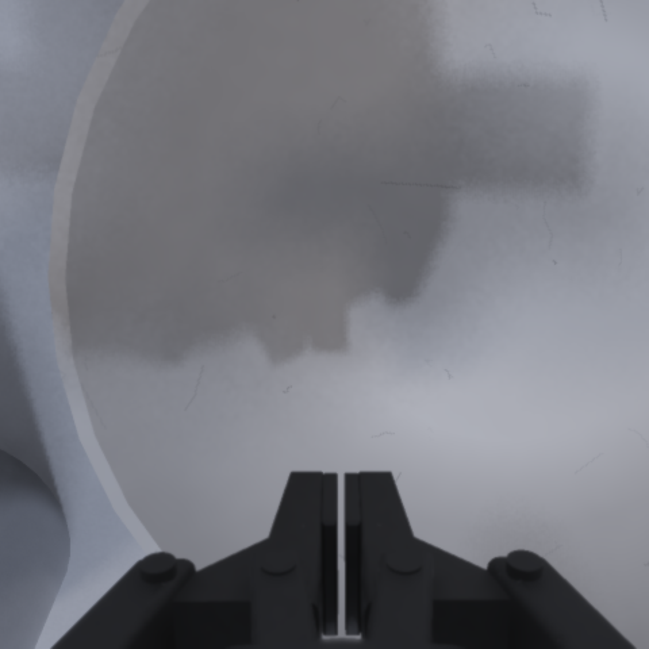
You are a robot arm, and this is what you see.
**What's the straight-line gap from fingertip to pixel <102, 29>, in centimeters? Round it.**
About 11 cm

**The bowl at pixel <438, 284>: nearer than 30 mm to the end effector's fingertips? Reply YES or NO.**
NO

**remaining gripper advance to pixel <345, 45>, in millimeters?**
About 43 mm

